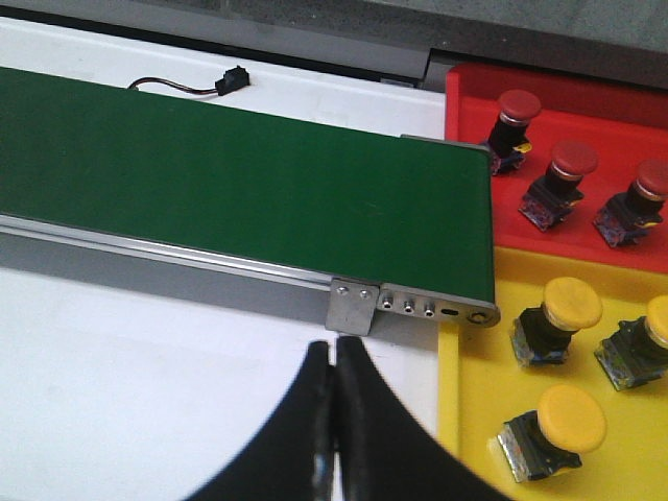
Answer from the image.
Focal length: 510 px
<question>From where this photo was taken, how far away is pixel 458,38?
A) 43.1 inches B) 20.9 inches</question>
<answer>B) 20.9 inches</answer>
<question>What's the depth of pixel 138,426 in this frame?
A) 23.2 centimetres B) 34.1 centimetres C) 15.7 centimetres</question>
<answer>B) 34.1 centimetres</answer>
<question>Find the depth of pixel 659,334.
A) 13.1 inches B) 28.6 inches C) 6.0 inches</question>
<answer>A) 13.1 inches</answer>
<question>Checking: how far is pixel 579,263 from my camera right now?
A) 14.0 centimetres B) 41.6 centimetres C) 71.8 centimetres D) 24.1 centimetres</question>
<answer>B) 41.6 centimetres</answer>
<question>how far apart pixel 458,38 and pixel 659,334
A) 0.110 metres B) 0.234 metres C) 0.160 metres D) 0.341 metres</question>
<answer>D) 0.341 metres</answer>
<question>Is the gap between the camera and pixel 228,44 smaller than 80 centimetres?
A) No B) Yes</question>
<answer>B) Yes</answer>
